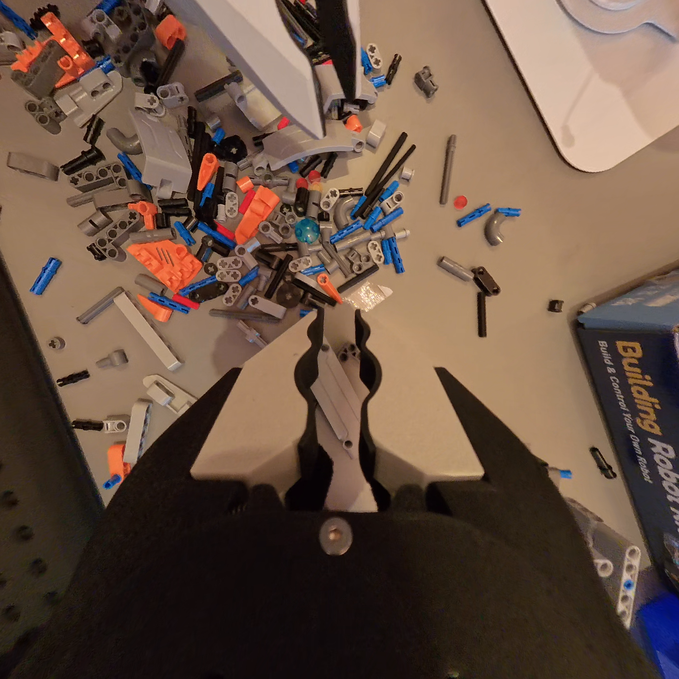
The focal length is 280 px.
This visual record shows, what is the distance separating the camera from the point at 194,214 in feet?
0.589

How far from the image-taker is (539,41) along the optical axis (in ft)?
0.621

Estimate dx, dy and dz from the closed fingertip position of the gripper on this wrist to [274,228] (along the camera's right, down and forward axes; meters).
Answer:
(-0.042, -0.056, 0.031)

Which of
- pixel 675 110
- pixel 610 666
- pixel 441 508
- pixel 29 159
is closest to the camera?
pixel 610 666

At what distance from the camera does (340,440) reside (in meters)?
0.197

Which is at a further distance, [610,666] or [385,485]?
[385,485]

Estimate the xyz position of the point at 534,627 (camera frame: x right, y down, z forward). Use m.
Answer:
(0.027, 0.040, 0.040)

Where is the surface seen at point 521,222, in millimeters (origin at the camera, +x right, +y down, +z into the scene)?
(128, -82, 200)

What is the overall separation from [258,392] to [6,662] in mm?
254

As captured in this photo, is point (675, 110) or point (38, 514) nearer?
point (38, 514)

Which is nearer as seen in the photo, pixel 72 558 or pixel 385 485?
pixel 385 485

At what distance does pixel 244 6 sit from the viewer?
0.081 meters

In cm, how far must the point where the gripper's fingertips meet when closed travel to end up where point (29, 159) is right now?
19.8

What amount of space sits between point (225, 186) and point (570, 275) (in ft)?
0.796

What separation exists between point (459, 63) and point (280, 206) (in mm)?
153

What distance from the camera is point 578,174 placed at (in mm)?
201

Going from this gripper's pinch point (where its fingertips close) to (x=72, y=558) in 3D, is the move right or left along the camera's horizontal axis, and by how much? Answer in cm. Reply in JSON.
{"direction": "left", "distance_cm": 15.7}

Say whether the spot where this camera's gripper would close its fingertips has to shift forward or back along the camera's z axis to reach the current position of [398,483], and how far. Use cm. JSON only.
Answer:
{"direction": "back", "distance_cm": 8.2}

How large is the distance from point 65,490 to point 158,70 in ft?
0.839

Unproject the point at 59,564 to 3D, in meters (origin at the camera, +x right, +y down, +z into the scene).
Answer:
(-0.162, 0.130, 0.165)

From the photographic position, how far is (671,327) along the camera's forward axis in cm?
15.1

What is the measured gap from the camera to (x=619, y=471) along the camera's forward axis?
21.7 cm

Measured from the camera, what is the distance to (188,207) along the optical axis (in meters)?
0.176

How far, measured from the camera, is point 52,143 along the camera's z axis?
0.169m

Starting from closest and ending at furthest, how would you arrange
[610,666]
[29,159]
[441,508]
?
1. [610,666]
2. [441,508]
3. [29,159]

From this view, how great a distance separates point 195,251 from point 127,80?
0.351ft

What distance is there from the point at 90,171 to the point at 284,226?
0.114 metres
